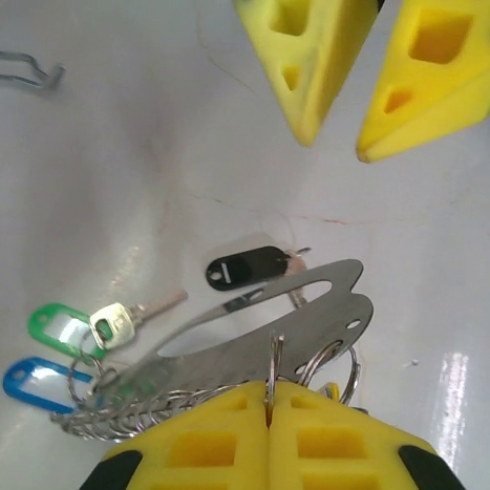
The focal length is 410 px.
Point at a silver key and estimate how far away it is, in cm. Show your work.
Pixel: (124, 320)
Edges: (93, 334), (186, 295)
Span in pixels = √((186 − 93)² + (334 − 295)²) = 101 px
Actual span ≈ 5.3 cm
Distance from the camera = focal length × actual span ÷ span in pixels = 410 × 5.3 ÷ 101 = 21.5 cm
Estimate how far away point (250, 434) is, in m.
0.069
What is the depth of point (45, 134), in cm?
30.6
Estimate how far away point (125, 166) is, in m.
0.290
